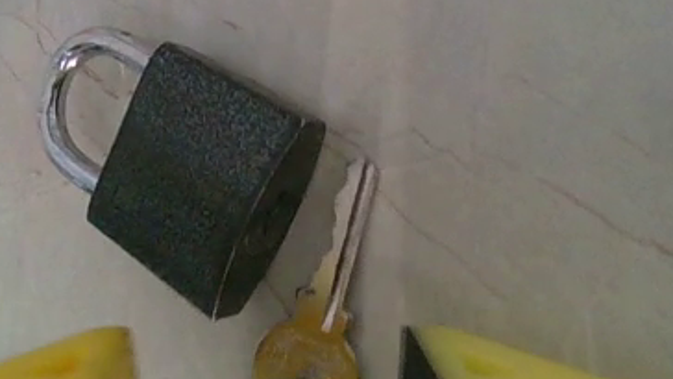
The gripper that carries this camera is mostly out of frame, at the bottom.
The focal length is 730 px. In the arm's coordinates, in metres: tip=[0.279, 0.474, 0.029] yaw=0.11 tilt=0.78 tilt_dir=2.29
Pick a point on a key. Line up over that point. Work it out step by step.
Key: at (305, 352)
Spot straight below the gripper: (304, 351)
Offset right in the picture ≈ 0.000 m
Offset up in the picture ≈ 0.000 m
Picture right, in the arm's axes = (cos(yaw), sin(yaw)) = (cos(0.11), sin(0.11)) = (0.994, 0.110)
Picture up, in the arm's axes = (-sin(yaw), cos(yaw)) = (-0.110, 0.994)
Move = offset right × picture right + offset up × picture up = 0.000 × (0.994, 0.110) + 0.000 × (-0.110, 0.994) = (0.000, 0.000) m
Goal = tip + move = (0.279, 0.474) + (0.000, 0.000) = (0.279, 0.474) m
Distance to move = √(0.000² + 0.000²) = 0.000 m
Lined up to begin with (within 0.02 m)? 0.000 < 0.02, so yes
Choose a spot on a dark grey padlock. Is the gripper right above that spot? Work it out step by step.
Dark grey padlock: at (198, 189)
Spot straight below the gripper: (304, 351)
Offset right in the picture ≈ -0.010 m
Offset up in the picture ≈ 0.022 m
Picture right, in the arm's axes = (cos(yaw), sin(yaw)) = (cos(0.11), sin(0.11)) = (0.994, 0.110)
Picture up, in the arm's axes = (-sin(yaw), cos(yaw)) = (-0.110, 0.994)
Move = offset right × picture right + offset up × picture up = -0.010 × (0.994, 0.110) + 0.022 × (-0.110, 0.994) = (-0.012, 0.021) m
Goal = tip + move = (0.279, 0.474) + (-0.012, 0.021) = (0.267, 0.495) m
Distance to move = √((-0.012)² + 0.021²) = 0.024 m
Lined up (within 0.02 m)? 0.024 ≥ 0.02, so no
